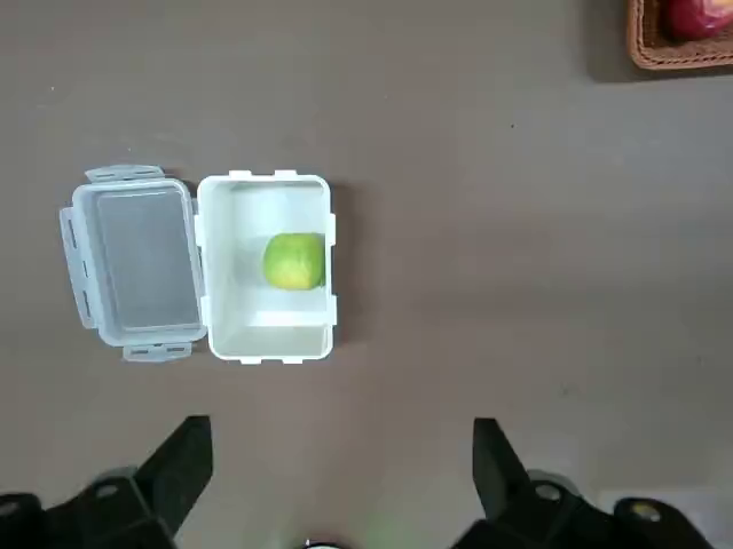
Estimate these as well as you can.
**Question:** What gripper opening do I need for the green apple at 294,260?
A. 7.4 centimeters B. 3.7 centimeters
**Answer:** A.

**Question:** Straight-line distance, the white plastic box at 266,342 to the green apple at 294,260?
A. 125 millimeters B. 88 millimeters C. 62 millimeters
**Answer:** A.

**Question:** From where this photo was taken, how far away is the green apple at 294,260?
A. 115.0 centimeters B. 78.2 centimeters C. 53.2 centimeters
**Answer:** C.

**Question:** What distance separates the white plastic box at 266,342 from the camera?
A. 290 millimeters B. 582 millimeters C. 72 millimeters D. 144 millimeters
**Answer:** B.

